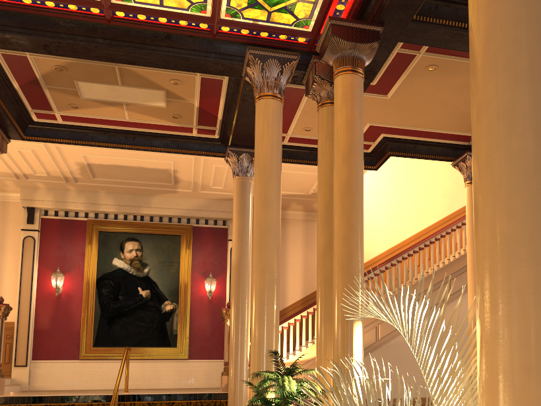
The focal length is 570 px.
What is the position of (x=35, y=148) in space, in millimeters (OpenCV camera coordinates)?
(-4592, -1000, 12238)

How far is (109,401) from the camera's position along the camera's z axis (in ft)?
33.7

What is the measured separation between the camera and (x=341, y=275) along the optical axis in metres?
6.31

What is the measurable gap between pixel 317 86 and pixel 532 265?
6.61 metres

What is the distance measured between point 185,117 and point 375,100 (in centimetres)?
323

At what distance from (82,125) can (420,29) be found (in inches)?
247

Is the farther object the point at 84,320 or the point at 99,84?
the point at 84,320

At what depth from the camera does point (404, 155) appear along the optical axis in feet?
35.9

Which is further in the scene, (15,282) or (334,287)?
(15,282)

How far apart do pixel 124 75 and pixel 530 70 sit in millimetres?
8165

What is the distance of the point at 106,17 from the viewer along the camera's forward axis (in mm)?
7651

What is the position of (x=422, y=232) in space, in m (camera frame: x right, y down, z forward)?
(4.43, 0.83, 16.50)

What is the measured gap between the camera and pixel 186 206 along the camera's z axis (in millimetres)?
15041

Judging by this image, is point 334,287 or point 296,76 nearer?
point 334,287

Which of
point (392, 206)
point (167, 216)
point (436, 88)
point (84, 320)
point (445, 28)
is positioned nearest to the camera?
point (445, 28)

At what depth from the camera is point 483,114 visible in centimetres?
166

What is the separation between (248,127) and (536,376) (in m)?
8.79

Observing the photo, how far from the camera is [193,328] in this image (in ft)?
47.8

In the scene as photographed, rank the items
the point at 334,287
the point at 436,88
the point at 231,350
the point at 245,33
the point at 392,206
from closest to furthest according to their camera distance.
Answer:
the point at 334,287
the point at 245,33
the point at 436,88
the point at 231,350
the point at 392,206

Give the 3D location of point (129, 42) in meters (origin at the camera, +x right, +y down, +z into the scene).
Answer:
(-1.74, -1.93, 7.82)

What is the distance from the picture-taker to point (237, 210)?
10522 mm

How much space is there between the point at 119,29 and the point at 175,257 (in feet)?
26.3

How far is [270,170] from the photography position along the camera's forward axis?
24.2ft
